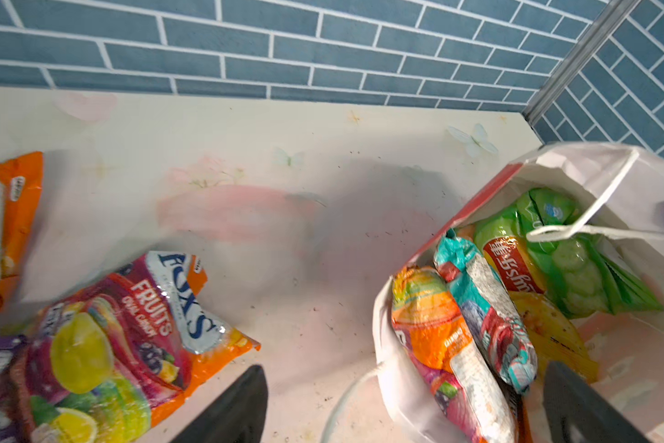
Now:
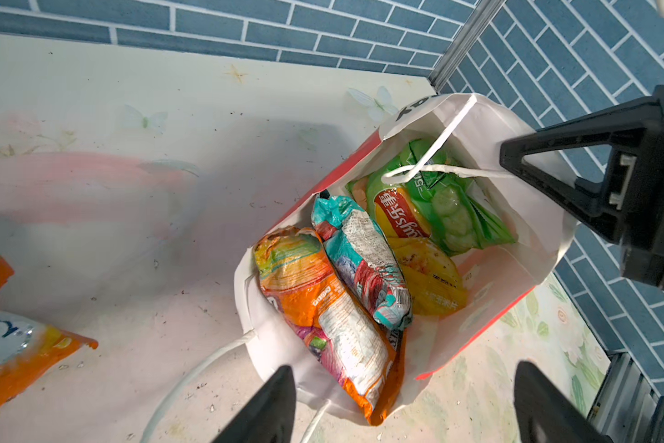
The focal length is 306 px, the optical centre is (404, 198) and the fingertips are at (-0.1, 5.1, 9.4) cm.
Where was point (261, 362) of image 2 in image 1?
[389, 398]
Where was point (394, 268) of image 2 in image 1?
[520, 322]
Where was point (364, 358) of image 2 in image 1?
[498, 417]
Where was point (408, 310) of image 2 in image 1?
[535, 373]
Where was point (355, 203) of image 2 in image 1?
[476, 248]
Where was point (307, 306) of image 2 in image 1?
[439, 346]
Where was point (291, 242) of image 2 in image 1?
[423, 277]
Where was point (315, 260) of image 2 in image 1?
[445, 299]
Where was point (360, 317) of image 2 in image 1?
[488, 369]
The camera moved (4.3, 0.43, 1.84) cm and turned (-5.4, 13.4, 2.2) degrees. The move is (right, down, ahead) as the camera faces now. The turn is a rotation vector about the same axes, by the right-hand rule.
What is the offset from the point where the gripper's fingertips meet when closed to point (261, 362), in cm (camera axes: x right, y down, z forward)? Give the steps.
Same point in image 1: (389, 398)
Lens distortion: small
With the camera's turn undone = (389, 398) rotated by (5.4, -13.4, -2.2) degrees = (325, 367)
Shift in x = 325 - 261 = 64 px
Pixels from centre = 325 - 404 = -79 px
Depth = (focal length * move right - pixels from centre * move ahead) / shift = (306 * 4.3 - (-79) * 1.84) / 64 = (1315.8 - (-145.36)) / 64 = 1461.16 / 64 = 22.8 cm
Right of the camera ≈ -10.6 cm
Down from the camera ≈ 11.3 cm
Offset = (right, down, depth) - fingertips = (-10.6, 11.3, 22.8) - (-0.1, 5.1, 9.4) = (-10.5, 6.2, 13.4) cm
Between the fingers? no
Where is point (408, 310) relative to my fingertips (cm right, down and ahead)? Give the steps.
Same point in image 1: (535, 373)
Lens distortion: small
With the camera's turn undone = (535, 373) rotated by (5.4, -13.4, -2.2) degrees = (458, 323)
Shift in x = 458 - 408 = 50 px
Pixels from centre = 458 - 404 = 54 px
Depth = (focal length * move right - pixels from centre * move ahead) / shift = (306 * 4.3 - 54 * 1.84) / 50 = (1315.8 - 99.36) / 50 = 1216.44 / 50 = 24.3 cm
Right of the camera ≈ 0.3 cm
Down from the camera ≈ 8.3 cm
Offset = (right, down, depth) - fingertips = (0.3, 8.3, 24.3) - (-0.1, 5.1, 9.4) = (0.4, 3.2, 14.9) cm
Between the fingers? no
